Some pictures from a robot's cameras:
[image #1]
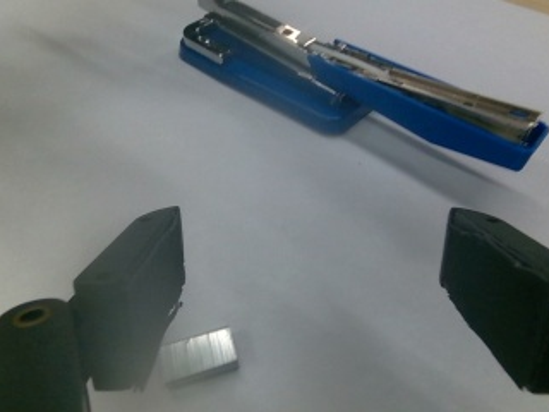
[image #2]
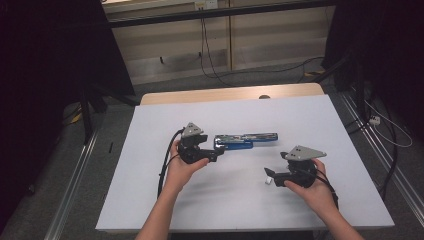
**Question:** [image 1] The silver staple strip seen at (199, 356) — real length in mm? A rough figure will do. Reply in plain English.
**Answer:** It comes to about 24 mm.

